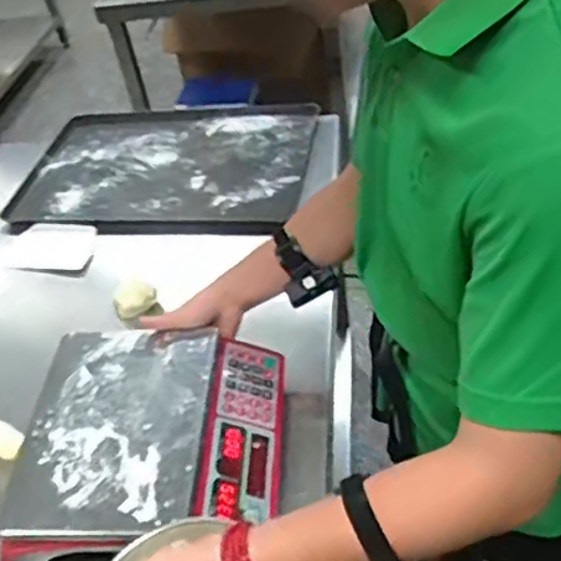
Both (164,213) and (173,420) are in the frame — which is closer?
(173,420)

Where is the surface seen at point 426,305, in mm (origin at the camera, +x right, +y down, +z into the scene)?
(134, 23, 660)

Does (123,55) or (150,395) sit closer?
(150,395)

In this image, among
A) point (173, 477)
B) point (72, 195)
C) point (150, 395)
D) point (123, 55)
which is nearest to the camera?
point (173, 477)

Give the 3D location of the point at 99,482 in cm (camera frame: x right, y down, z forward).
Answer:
(-20.4, 22.8, 80.3)

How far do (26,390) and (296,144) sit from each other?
67.2 centimetres

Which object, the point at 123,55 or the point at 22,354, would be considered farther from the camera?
the point at 123,55

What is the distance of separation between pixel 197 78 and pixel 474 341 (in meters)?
2.194

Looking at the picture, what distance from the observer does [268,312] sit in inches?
49.92

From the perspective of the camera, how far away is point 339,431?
165.7 cm

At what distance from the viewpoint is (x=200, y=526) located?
72.9 centimetres

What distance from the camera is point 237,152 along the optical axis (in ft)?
4.511

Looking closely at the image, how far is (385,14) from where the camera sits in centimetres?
61.5

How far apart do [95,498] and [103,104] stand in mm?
2266

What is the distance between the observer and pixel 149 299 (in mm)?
1102

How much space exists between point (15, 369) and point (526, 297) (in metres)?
0.894

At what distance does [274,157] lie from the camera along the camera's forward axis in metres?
1.353

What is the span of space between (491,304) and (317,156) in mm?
872

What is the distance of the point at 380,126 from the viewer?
2.174ft

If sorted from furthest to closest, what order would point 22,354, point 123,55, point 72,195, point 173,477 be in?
point 123,55 → point 72,195 → point 22,354 → point 173,477

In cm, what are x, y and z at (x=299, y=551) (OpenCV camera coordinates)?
(1.5, 21.7, 57.8)

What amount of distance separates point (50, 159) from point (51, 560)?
34.25 inches

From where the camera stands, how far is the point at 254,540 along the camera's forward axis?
593mm
